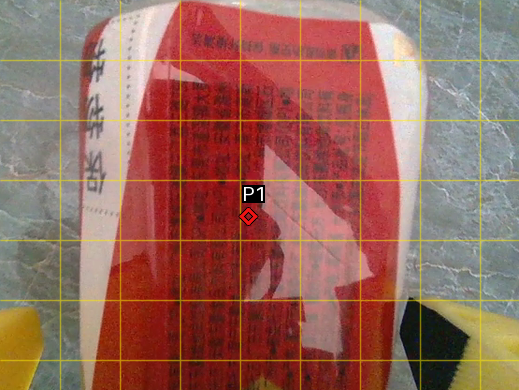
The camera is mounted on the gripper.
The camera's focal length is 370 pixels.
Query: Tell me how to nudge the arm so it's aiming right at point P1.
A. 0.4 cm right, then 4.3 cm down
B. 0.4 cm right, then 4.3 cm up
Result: B
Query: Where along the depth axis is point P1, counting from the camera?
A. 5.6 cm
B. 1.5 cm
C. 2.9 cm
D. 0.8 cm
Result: A
